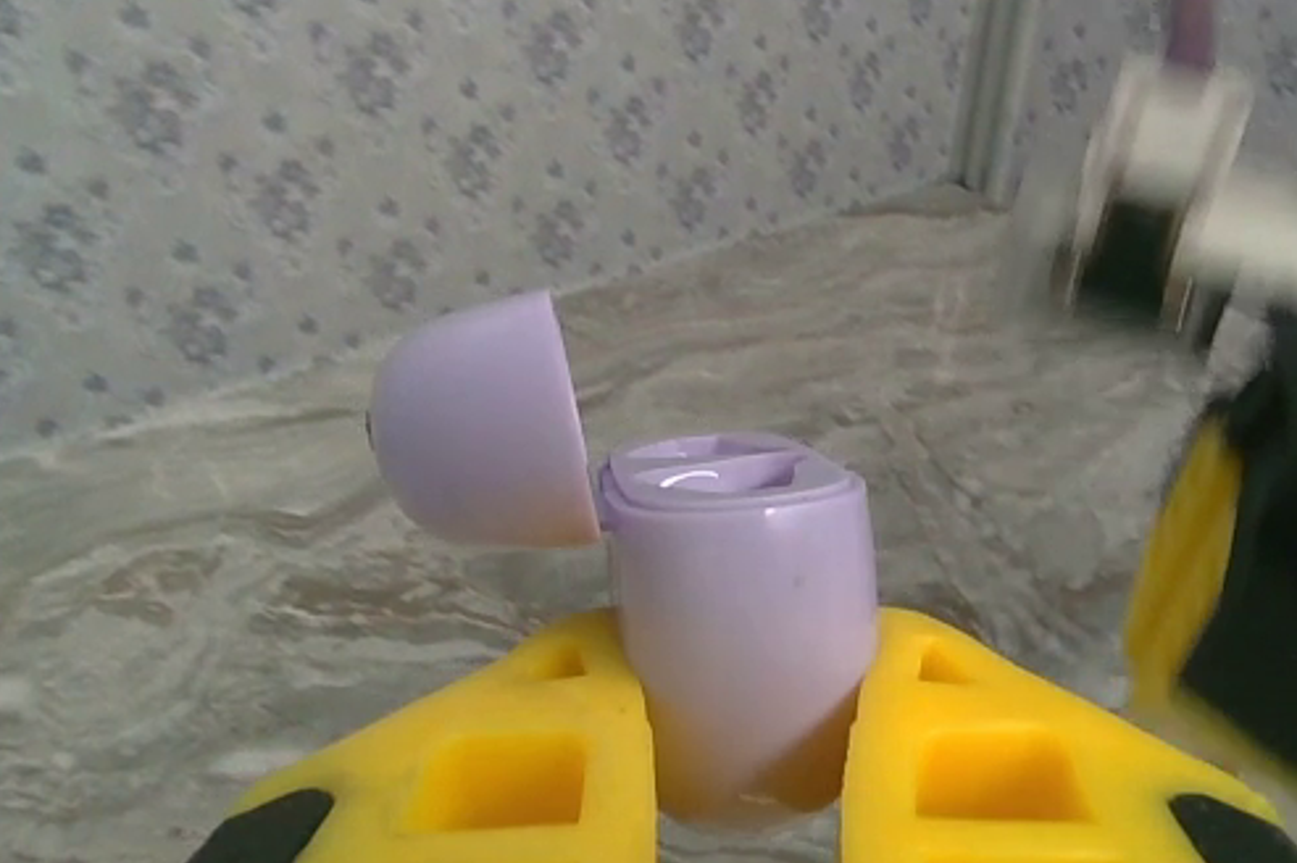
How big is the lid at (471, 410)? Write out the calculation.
True size: about 1.8 cm
Endpoints: (451, 315), (499, 544)
Apparent size = sqrt((499 - 451)^2 + (544 - 315)^2) = 234 px
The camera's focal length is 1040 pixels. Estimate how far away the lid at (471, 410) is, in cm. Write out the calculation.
Depth = focal length * true size / apparent size = 1040 * 1.8 / 234 = 8.0 cm
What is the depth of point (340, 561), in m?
0.477
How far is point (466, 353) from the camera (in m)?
0.077
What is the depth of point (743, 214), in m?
0.822
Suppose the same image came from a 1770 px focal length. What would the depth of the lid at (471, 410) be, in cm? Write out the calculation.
Depth = focal length * true size / apparent size = 1770 * 1.8 / 234 = 13.6 cm
